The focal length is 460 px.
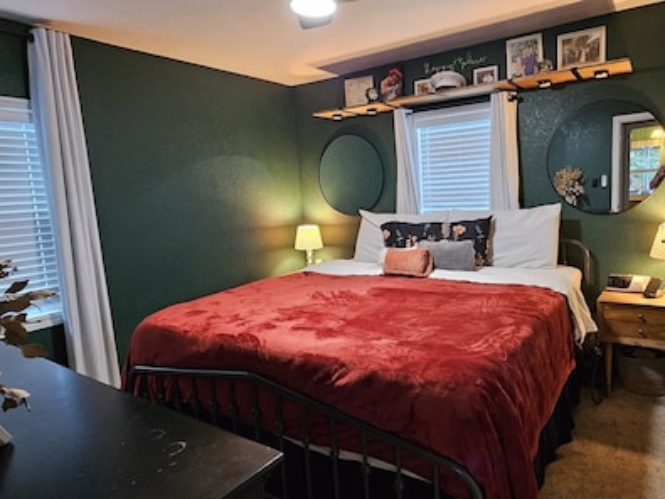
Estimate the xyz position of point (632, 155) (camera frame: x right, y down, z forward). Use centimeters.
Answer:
(197, -62, 279)

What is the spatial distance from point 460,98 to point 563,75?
0.81 meters

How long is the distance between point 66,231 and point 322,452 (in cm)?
227

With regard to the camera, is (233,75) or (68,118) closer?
(68,118)

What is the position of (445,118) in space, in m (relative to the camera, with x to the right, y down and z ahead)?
(0.90, -1.03, 3.57)

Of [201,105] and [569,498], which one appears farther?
[201,105]

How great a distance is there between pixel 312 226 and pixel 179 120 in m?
1.40

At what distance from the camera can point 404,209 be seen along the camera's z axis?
3816 mm

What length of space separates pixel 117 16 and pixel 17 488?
2728 millimetres

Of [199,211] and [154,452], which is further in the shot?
[199,211]

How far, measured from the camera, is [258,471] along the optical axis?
0.88 metres

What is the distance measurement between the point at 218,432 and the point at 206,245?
10.1 ft

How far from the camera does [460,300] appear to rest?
7.58 ft

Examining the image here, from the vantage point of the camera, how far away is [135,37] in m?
3.27

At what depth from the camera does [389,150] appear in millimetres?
3980

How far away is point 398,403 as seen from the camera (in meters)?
1.44

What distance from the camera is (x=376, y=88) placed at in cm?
385

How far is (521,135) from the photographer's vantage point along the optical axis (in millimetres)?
3235

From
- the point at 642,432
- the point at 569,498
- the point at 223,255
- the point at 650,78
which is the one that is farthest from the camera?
the point at 223,255

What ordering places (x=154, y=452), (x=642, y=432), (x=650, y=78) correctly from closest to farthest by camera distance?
(x=154, y=452) → (x=642, y=432) → (x=650, y=78)

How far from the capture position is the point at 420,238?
130 inches

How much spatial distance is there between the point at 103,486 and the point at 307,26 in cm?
225

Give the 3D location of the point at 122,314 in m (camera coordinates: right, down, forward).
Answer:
(-1.44, 0.45, 3.53)
